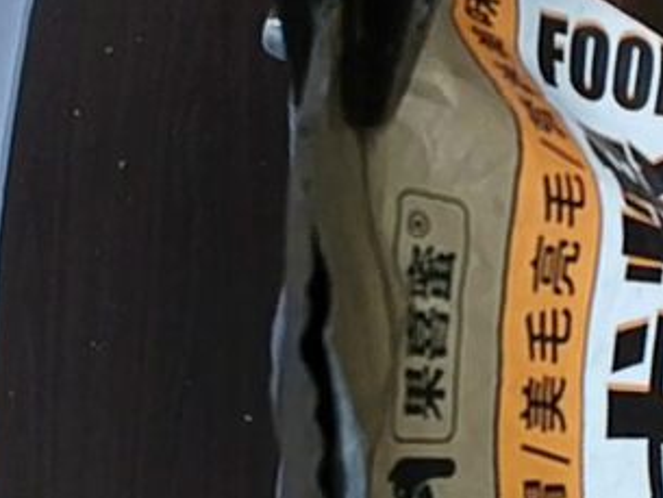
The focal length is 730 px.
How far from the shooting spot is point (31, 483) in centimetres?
53.0

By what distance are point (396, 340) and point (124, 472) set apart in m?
0.42

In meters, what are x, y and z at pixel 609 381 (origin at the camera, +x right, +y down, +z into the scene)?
(0.051, 0.023, 0.126)

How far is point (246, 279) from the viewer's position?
1.492ft

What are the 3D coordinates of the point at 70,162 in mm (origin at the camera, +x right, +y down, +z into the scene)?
(-214, -75, 578)

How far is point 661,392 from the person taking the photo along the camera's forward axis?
0.13m

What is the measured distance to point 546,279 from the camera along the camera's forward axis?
0.402 feet

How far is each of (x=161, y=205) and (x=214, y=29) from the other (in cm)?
13.6

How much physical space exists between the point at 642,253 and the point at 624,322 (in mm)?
15

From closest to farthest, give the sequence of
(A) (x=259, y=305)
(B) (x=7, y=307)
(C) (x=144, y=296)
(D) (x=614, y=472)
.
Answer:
(D) (x=614, y=472)
(A) (x=259, y=305)
(C) (x=144, y=296)
(B) (x=7, y=307)

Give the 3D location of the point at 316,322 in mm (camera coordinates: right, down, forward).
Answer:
(-2, 9, 90)

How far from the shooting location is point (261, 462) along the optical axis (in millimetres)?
422

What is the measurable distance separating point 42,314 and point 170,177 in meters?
0.17

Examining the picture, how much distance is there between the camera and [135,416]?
48.2 centimetres

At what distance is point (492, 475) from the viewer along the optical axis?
0.11 metres

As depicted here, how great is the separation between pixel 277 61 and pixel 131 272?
18.1cm

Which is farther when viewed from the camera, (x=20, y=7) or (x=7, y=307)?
(x=20, y=7)

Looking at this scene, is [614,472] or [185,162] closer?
[614,472]

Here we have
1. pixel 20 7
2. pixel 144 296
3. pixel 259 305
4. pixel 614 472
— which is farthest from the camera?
pixel 20 7

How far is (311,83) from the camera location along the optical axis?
9.3cm

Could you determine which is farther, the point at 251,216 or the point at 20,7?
the point at 20,7

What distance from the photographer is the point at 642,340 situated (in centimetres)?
13.1
